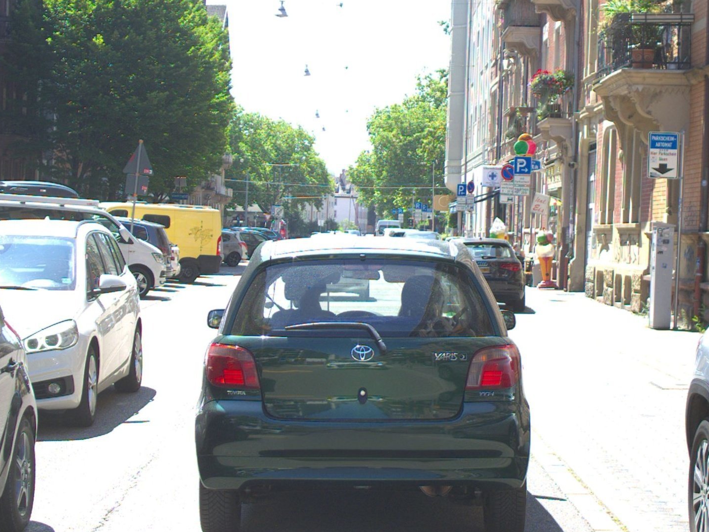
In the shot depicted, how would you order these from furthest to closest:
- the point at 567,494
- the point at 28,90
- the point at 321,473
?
the point at 28,90 > the point at 567,494 > the point at 321,473

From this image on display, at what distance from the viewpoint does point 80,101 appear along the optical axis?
214 feet

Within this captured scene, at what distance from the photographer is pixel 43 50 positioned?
6254 centimetres

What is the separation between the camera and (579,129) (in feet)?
147

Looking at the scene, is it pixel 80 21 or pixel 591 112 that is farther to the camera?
pixel 80 21

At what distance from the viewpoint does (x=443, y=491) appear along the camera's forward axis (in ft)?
25.4

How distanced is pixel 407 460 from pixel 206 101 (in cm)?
5736

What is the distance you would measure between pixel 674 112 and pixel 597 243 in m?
15.1

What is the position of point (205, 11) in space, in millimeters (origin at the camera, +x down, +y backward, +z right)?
(-9742, -65199, -5739)

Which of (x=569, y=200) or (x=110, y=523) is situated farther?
(x=569, y=200)

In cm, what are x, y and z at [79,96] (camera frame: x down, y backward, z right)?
(-646, -6516, -1059)

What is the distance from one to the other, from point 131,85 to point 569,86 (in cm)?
2268

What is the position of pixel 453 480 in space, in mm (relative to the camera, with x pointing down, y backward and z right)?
(981, -7835, 457)

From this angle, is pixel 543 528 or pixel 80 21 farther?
pixel 80 21

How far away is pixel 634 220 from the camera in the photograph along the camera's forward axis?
1411 inches

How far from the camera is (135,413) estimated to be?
46.3 ft

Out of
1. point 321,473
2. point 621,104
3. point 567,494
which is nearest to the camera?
point 321,473

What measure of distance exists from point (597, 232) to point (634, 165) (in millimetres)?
7409

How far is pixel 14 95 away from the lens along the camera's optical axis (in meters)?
66.5

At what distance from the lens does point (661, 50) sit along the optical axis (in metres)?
28.7

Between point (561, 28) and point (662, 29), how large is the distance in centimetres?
2409

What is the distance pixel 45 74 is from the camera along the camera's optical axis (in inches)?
2443

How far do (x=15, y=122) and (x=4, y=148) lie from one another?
1347 millimetres
